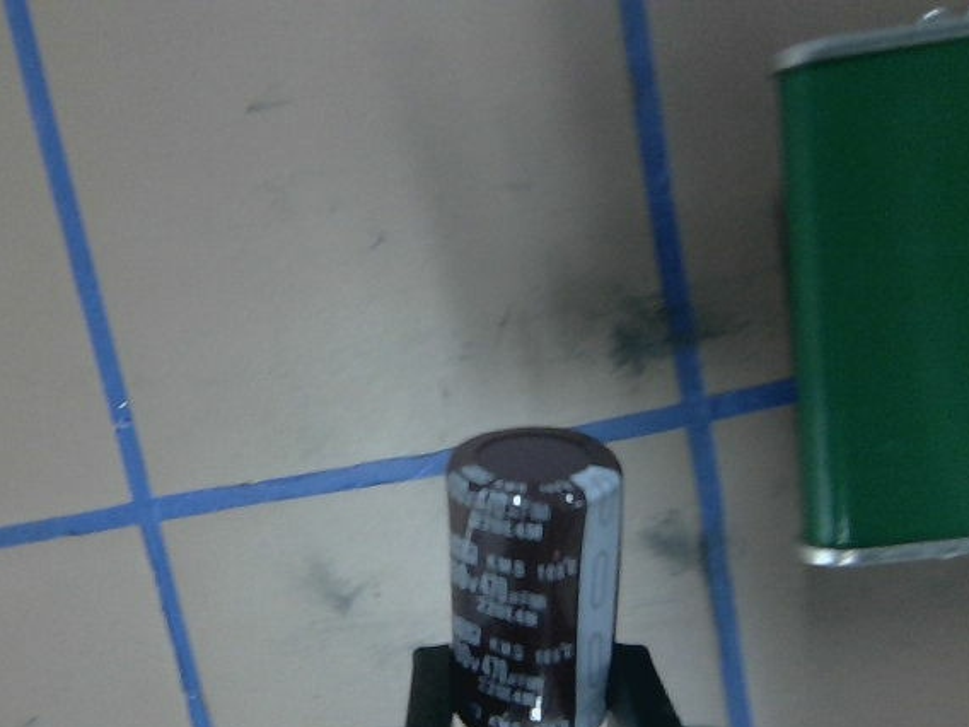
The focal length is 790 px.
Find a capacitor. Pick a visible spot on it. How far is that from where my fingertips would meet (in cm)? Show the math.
Where the fingertips would meet: at (528, 695), depth ~ 16.0 cm
Capacitor: at (536, 490), depth ~ 12.9 cm
Forward = object depth - fingertip depth = 12.9 - 16.0 = -3.1 cm
Right of the fingertips ~ -0.1 cm
Down from the fingertips ~ -4.5 cm
Total distance = sqrt(forward**2 + right**2 + down**2) = sqrt((-3.1)**2 + (-0.1)**2 + (-4.5)**2) = 5.5 cm
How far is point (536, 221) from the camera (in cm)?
31.1
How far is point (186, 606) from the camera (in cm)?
35.4
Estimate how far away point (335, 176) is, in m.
0.315
